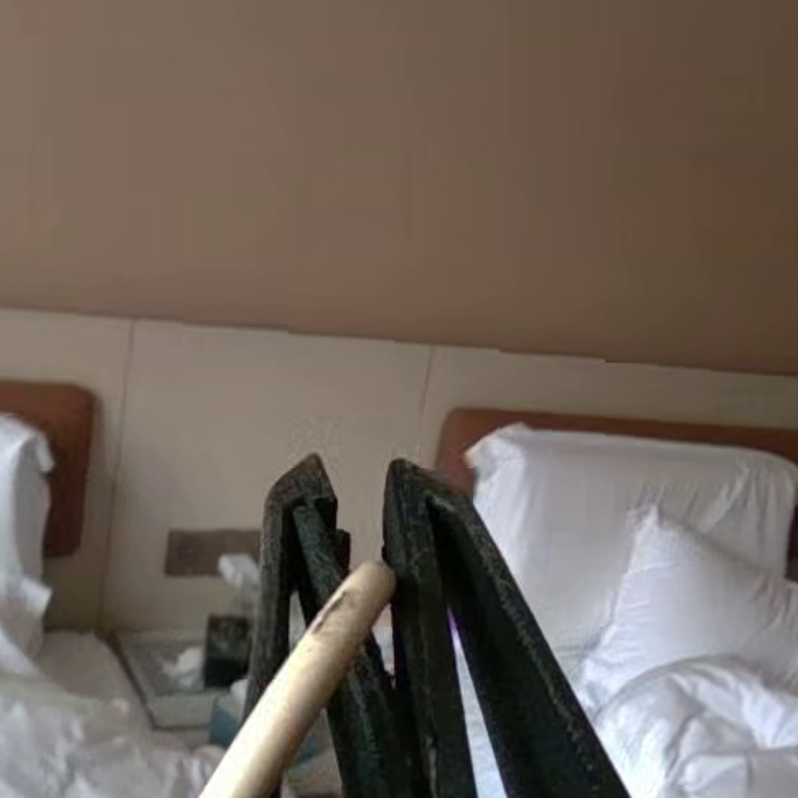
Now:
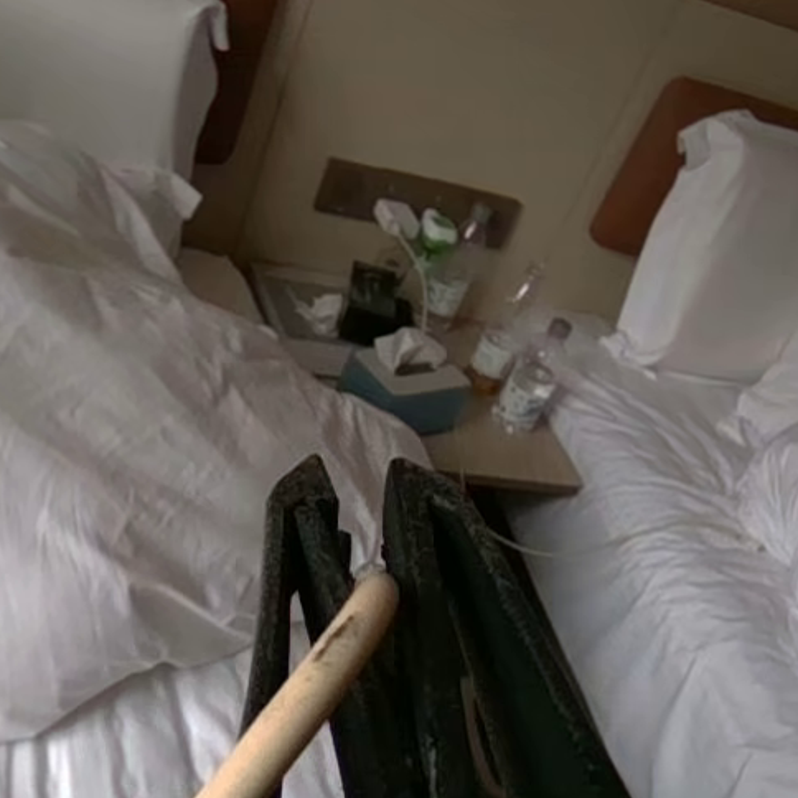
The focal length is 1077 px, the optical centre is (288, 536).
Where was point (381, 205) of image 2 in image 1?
[224, 560]
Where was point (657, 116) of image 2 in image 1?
[445, 443]
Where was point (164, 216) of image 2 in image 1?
[18, 617]
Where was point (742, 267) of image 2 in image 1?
[552, 552]
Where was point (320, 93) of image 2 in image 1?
[148, 480]
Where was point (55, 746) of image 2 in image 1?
out of view
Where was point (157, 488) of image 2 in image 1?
out of view
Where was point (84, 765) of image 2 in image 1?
out of view
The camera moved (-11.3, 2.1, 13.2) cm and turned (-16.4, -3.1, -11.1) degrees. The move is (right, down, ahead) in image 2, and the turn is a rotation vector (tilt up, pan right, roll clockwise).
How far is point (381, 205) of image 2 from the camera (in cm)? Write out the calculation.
Same point in image 1: (224, 560)
Lens distortion: small
Without the rotation = (224, 560) rotated by (16.4, 3.1, 11.1) degrees = (308, 239)
Parallax in x = 308 − 381 = -73 px
Pixels from centre = 308 − 288 = 20 px
Depth = (focal length × move right − pixels from centre × move ahead) ÷ parallax = (1077 × (-11.3) − 20 × 13.2) ÷ (-73) = (-12170.1 − 264) ÷ (-73) = -12434.1 ÷ (-73) = 170.3 cm
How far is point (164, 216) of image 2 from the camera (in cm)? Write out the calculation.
Same point in image 1: (18, 617)
Lens distortion: small
Without the rotation = (18, 617) rotated by (16.4, 3.1, 11.1) degrees = (93, 259)
Parallax in x = 93 − 164 = -71 px
Pixels from centre = 93 − 288 = -195 px
Depth = (focal length × move right − pixels from centre × move ahead) ÷ parallax = (1077 × (-11.3) − (-195) × 13.2) ÷ (-71) = (-12170.1 − (-2574)) ÷ (-71) = -9596.1 ÷ (-71) = 135.2 cm
